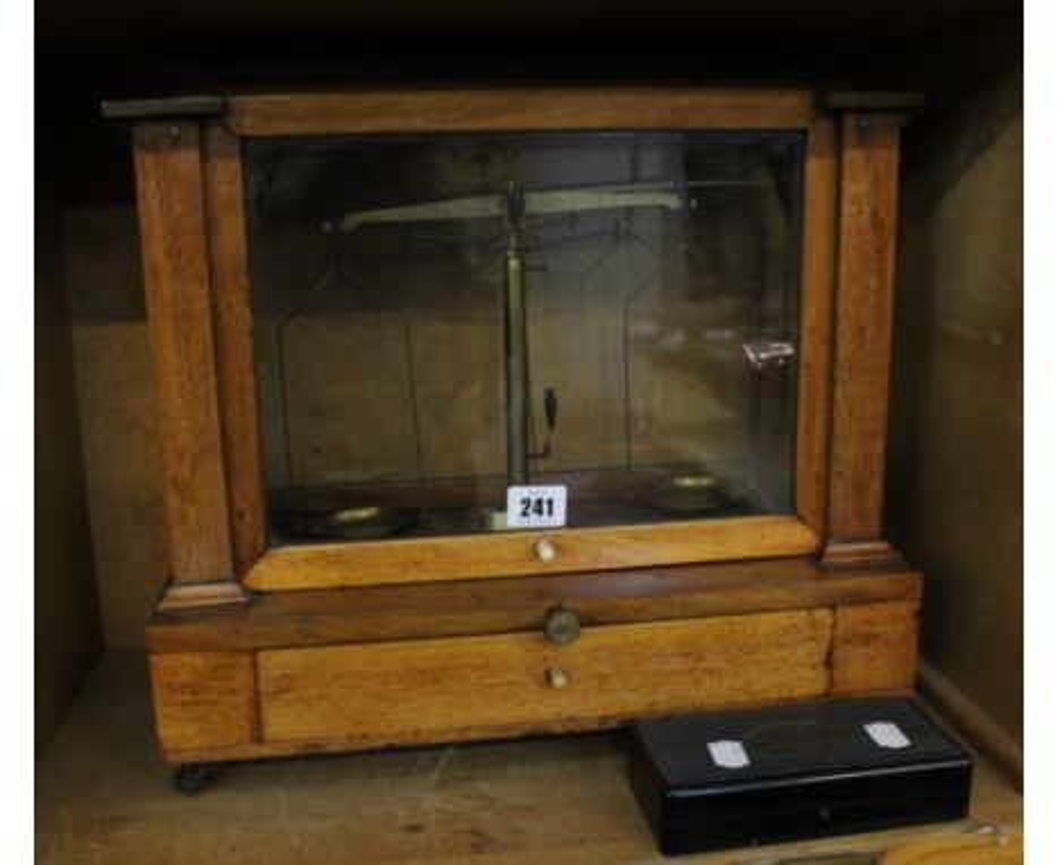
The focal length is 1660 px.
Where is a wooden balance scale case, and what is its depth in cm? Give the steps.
Pixel: (499, 585)
Endpoints: (166, 503), (879, 449)
Apparent size = √((879 - 166)² + (503 - 449)²) = 715 px
True size ≈ 40.0 cm
Distance = focal length × true size / apparent size = 1660 × 40.0 / 715 = 92.9 cm
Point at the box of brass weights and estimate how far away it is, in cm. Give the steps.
Pixel: (793, 775)
Endpoints: (630, 780), (970, 761)
Apparent size = √((970 - 630)² + (780 - 761)²) = 341 px
True size ≈ 18.4 cm
Distance = focal length × true size / apparent size = 1660 × 18.4 / 341 = 89.6 cm
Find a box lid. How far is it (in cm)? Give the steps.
Pixel: (791, 741)
Endpoints: (644, 750), (959, 748)
Apparent size = √((959 - 644)² + (750 - 748)²) = 315 px
True size ≈ 17.3 cm
Distance = focal length × true size / apparent size = 1660 × 17.3 / 315 = 91.2 cm
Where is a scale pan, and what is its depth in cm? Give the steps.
Pixel: (356, 521)
Endpoints: (295, 524), (417, 519)
Apparent size = √((417 - 295)² + (524 - 519)²) = 122 px
True size ≈ 7.2 cm
Distance = focal length × true size / apparent size = 1660 × 7.2 / 122 = 98.0 cm
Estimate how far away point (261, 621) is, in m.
0.908
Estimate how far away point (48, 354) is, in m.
1.083
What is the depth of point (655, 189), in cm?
96.6
